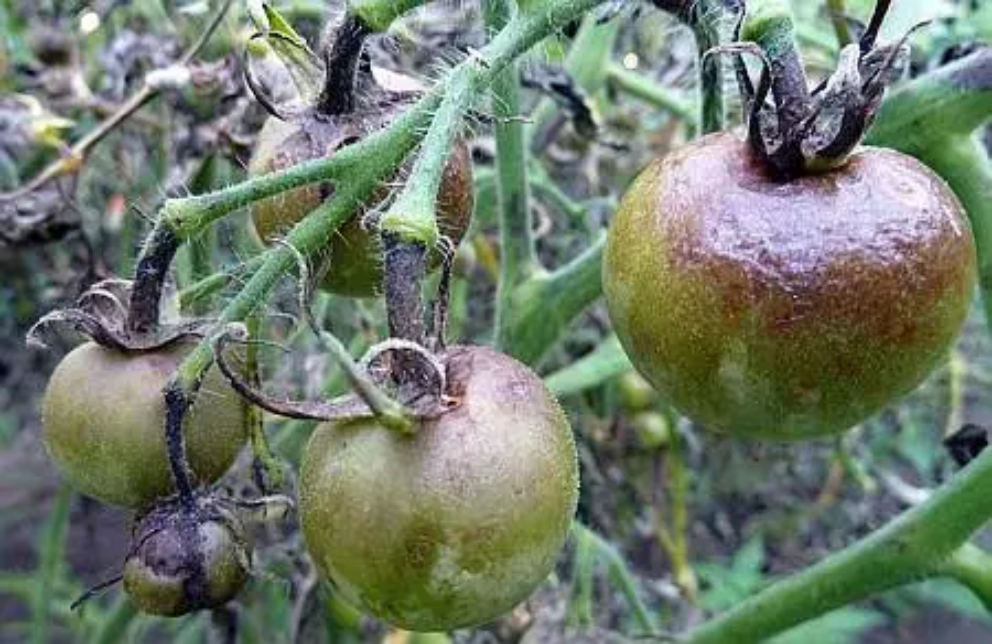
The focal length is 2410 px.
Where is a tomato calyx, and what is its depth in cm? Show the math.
Position in the image: (356, 402)
Edge pixels: (228, 380), (448, 387)
Apparent size = √((448 - 228)² + (387 - 380)²) = 220 px
Real size ≈ 3.3 cm
Distance from the camera = focal length × real size / apparent size = 2410 × 3.3 / 220 = 36.1 cm
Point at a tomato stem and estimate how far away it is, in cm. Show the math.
Position in the image: (179, 444)
Edge pixels: (173, 382), (186, 508)
Apparent size = √((186 - 173)² + (508 - 382)²) = 127 px
Real size ≈ 2.0 cm
Distance from the camera = focal length × real size / apparent size = 2410 × 2.0 / 127 = 38.0 cm
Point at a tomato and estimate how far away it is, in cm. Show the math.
Position in the image: (785, 287)
Edge pixels: (605, 287), (971, 283)
Apparent size = √((971 - 605)² + (287 - 283)²) = 366 px
Real size ≈ 5.5 cm
Distance from the camera = focal length × real size / apparent size = 2410 × 5.5 / 366 = 36.2 cm
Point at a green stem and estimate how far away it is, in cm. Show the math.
Position in the image: (430, 168)
Edge pixels: (404, 239), (466, 73)
Apparent size = √((466 - 404)² + (239 - 73)²) = 177 px
Real size ≈ 2.6 cm
Distance from the camera = focal length × real size / apparent size = 2410 × 2.6 / 177 = 35.4 cm
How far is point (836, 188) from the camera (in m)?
0.361
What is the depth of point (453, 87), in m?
0.377
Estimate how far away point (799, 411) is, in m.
0.368
